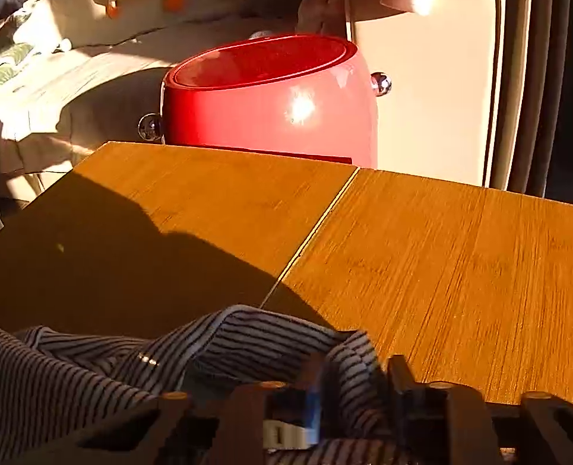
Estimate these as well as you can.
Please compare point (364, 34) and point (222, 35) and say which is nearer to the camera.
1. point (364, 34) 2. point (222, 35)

1. point (364, 34)

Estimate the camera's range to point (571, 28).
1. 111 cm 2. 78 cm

2. 78 cm

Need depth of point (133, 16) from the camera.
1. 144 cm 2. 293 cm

1. 144 cm

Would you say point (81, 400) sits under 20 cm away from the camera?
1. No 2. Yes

2. Yes

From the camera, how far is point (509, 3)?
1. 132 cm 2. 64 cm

2. 64 cm

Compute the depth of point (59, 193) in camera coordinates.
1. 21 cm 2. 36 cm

2. 36 cm

